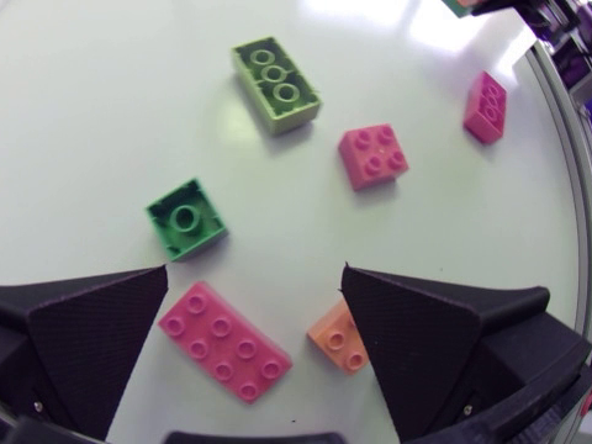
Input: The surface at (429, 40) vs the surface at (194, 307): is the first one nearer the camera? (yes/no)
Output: no
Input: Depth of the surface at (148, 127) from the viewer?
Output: 15.5 centimetres
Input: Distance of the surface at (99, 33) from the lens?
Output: 16.4 centimetres
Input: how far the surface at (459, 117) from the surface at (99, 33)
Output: 32.4 centimetres
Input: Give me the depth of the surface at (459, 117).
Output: 19.0 centimetres
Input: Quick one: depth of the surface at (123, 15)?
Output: 17.1 centimetres
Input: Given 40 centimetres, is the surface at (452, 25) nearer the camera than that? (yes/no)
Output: yes
